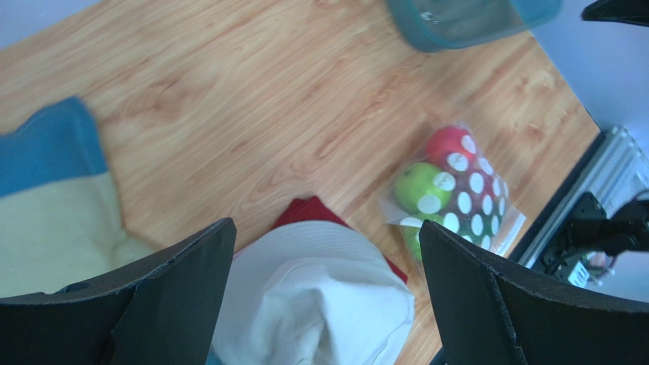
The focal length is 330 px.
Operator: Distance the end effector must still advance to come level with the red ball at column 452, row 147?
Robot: 10.7 in.
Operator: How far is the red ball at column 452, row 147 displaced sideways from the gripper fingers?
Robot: Right: 7.0 in.
